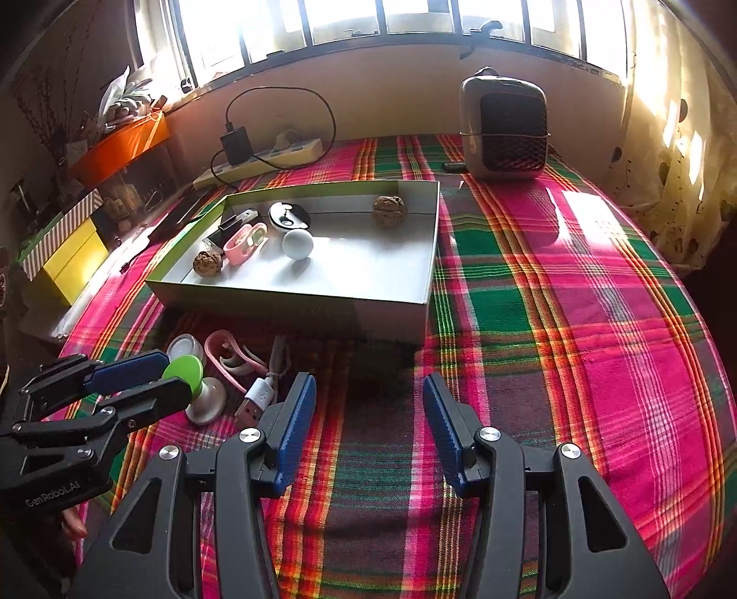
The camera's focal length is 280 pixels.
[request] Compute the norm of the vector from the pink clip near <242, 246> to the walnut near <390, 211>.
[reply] 0.138 m
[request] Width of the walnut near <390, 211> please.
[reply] 0.030 m
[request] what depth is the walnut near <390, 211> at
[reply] 0.227 m
